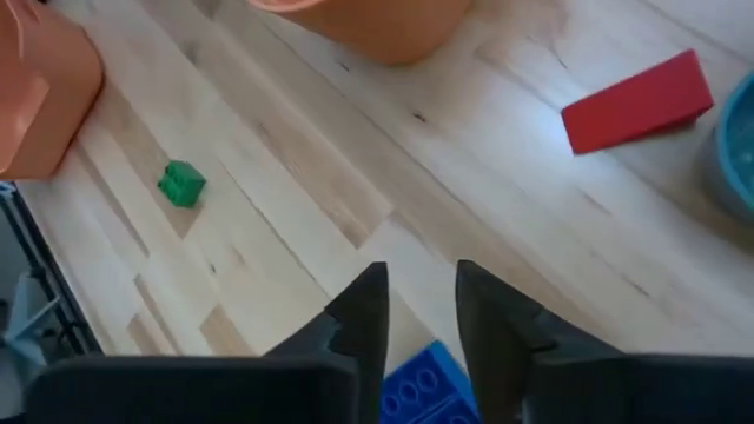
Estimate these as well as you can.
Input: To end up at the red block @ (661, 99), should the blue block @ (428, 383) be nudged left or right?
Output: Right.
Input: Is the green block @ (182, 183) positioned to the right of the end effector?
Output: No.
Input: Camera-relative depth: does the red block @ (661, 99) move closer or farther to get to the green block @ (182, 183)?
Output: Farther.
